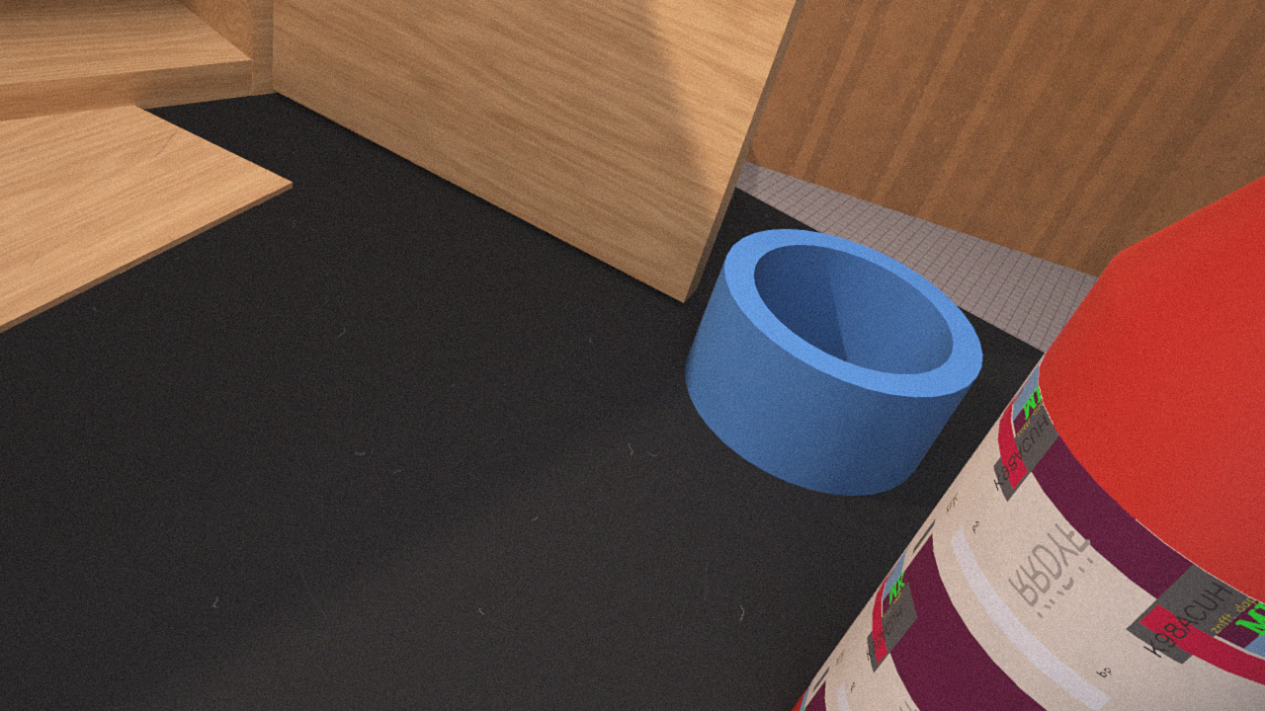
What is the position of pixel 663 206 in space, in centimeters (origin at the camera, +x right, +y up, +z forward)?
(1.3, 6.0, 35.8)

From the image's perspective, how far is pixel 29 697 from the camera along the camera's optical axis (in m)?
0.192

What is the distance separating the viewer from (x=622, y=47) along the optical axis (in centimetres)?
33.4

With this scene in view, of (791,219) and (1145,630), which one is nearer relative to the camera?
(1145,630)

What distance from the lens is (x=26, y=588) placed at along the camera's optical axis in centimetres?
21.0

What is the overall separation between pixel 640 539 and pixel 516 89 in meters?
0.196

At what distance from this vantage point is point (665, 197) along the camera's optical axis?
0.355 metres

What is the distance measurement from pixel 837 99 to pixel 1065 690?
8.753 ft

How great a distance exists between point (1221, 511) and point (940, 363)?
0.204 m

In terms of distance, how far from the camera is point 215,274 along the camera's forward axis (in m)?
0.315

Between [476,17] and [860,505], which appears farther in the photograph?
[476,17]

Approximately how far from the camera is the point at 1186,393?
0.123 m

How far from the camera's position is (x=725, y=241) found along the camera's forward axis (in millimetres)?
433

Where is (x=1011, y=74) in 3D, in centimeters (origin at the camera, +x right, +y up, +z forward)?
(107.4, 79.6, 250.6)

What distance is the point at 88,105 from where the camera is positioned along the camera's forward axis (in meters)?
0.368

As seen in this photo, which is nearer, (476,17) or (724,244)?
(476,17)

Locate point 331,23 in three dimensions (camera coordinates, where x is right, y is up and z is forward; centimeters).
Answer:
(-13.3, 14.7, 39.0)

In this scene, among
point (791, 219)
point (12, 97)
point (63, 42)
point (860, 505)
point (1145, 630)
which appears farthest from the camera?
point (791, 219)

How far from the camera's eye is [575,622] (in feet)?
0.797

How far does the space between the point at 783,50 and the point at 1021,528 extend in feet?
0.712

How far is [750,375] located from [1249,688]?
180mm

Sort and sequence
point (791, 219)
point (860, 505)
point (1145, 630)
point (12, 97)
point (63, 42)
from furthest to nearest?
point (791, 219) → point (63, 42) → point (12, 97) → point (860, 505) → point (1145, 630)

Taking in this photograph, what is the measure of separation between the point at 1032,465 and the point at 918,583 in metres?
0.040
